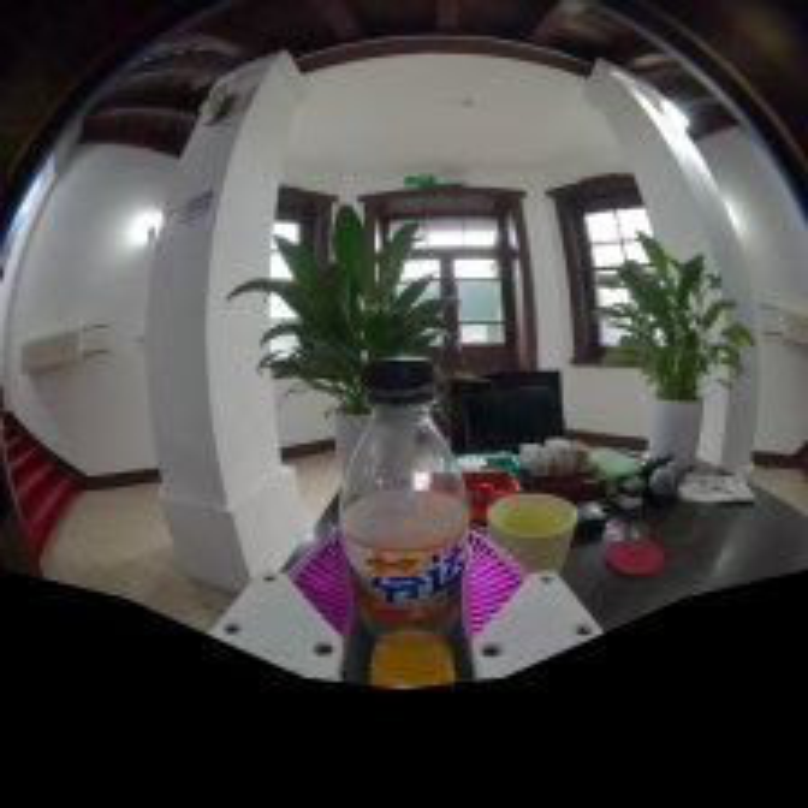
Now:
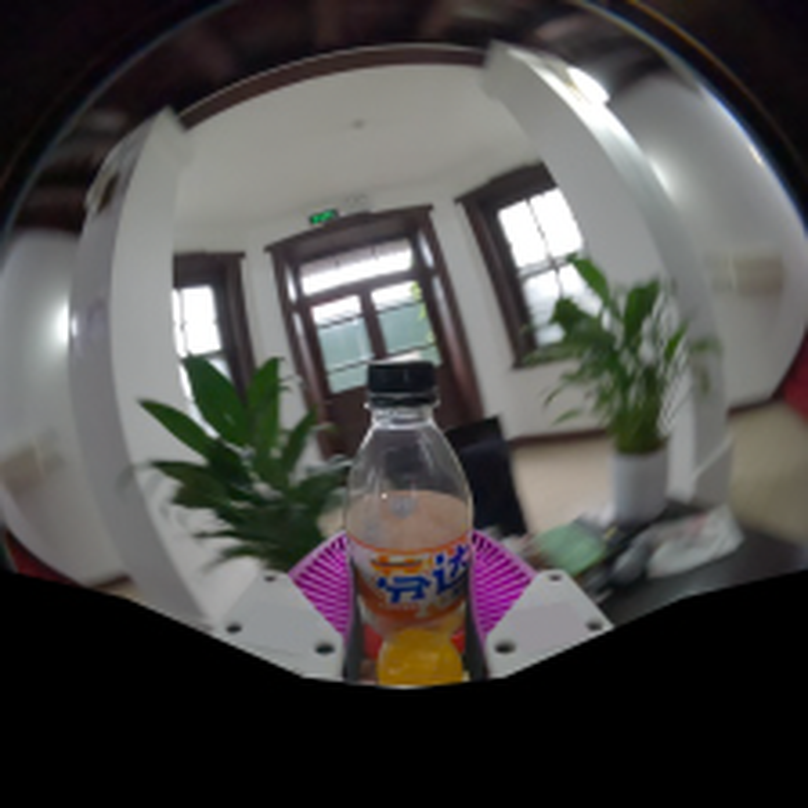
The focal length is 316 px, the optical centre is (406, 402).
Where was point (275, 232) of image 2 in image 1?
[371, 185]
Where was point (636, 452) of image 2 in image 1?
[674, 399]
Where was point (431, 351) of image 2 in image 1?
[497, 329]
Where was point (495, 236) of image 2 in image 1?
[579, 234]
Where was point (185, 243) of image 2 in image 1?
[285, 178]
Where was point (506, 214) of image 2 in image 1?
[593, 218]
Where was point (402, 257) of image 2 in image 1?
[488, 235]
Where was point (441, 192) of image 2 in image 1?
[535, 183]
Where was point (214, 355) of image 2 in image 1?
hidden
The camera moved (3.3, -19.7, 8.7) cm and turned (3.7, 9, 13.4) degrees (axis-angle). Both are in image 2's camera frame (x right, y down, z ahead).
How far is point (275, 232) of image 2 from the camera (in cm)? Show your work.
Same point in image 1: (371, 185)
Lens distortion: too large to triangulate
Estimated depth ≈ 284.7 cm
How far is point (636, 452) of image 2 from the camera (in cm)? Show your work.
Same point in image 1: (674, 399)
Lens distortion: too large to triangulate
Estimated depth ≈ 49.3 cm
